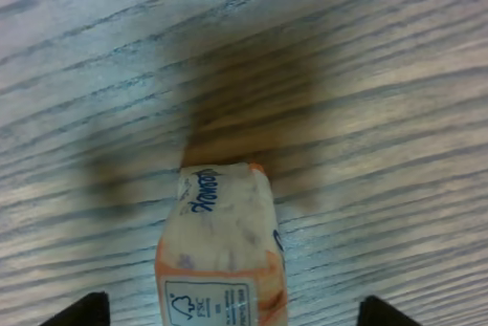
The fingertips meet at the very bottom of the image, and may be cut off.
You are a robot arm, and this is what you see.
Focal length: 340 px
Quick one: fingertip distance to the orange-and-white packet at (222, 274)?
It's 2.9 centimeters.
